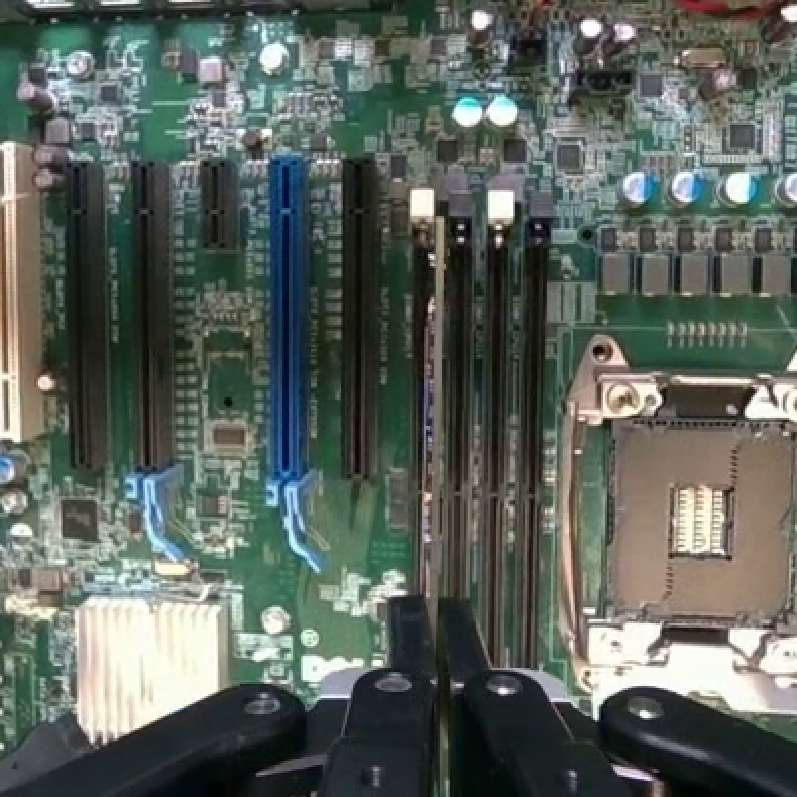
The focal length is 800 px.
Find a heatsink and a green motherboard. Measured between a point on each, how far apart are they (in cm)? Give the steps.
Heatsink: at (146, 660), depth ≈ 23.5 cm
Green motherboard: at (229, 91), depth ≈ 23.1 cm
Offset across the image ≈ 17.0 cm
Depth offset = 23.5 - 23.1 = 0.4 cm
Total distance = sqrt(offset across the image^2 + depth offset^2) = sqrt(17.0^2 + 0.4^2) = 17.0 cm
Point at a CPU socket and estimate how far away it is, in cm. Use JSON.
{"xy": [707, 517], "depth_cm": 22.2}
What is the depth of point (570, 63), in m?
0.220
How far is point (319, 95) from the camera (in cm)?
22.8
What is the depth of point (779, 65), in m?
0.213
